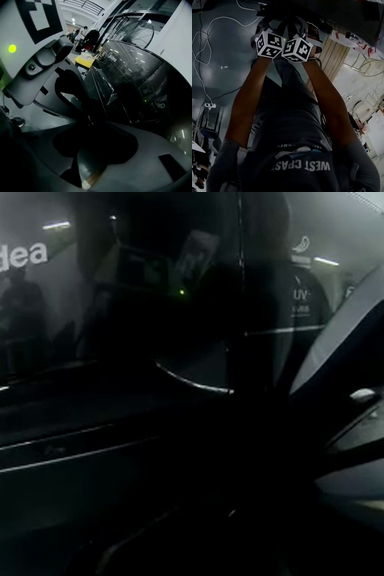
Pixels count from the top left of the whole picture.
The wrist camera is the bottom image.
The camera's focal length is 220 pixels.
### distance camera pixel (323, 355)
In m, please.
That's 0.102m.

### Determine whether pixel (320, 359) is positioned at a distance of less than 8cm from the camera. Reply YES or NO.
NO.

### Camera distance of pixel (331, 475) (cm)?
Approximately 8.2cm.

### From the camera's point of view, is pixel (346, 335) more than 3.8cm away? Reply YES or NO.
YES.

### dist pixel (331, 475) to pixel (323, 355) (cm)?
Estimated: 6.0cm.

